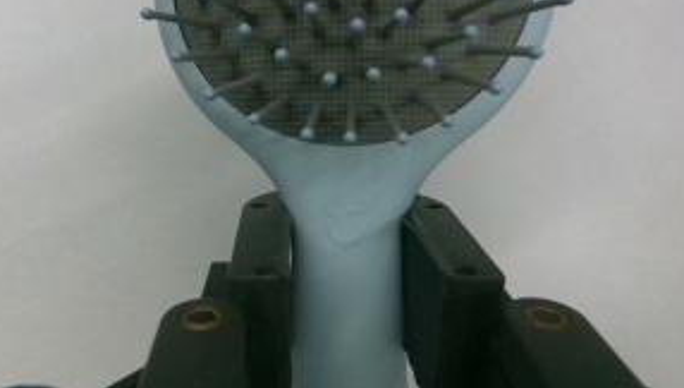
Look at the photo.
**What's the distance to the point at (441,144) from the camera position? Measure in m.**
0.085 m.

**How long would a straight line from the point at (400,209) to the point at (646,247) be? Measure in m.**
0.118 m.

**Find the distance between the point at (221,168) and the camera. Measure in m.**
0.162 m.

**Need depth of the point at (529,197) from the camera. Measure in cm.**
17.0 cm.

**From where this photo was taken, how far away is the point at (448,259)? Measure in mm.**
79 mm.

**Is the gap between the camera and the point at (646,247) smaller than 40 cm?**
Yep.

